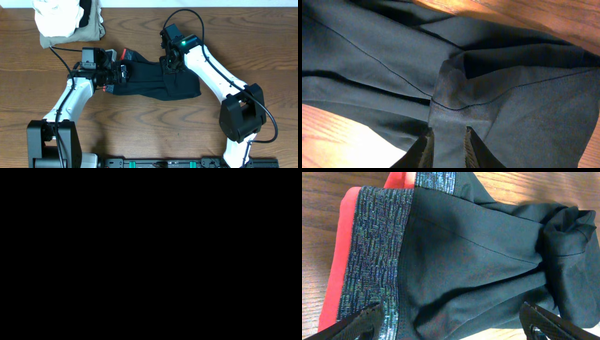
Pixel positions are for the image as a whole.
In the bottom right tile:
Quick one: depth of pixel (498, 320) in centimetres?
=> ~20.0 centimeters
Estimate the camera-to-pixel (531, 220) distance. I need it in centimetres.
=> ~23.3 centimeters
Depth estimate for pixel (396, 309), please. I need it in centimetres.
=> ~13.4 centimeters
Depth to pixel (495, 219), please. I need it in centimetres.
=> ~19.4 centimeters
